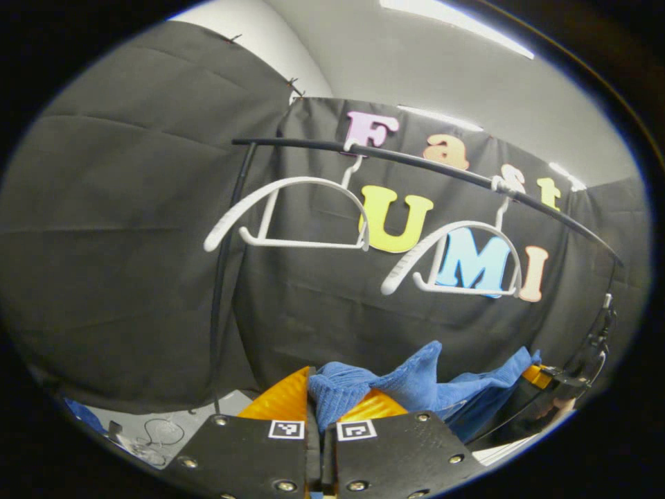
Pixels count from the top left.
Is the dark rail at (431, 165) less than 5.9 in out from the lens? No.
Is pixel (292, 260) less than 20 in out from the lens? No.
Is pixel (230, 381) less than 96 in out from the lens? Yes.
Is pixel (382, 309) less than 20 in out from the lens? No.
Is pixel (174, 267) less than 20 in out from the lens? No.
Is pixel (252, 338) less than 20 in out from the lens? No.
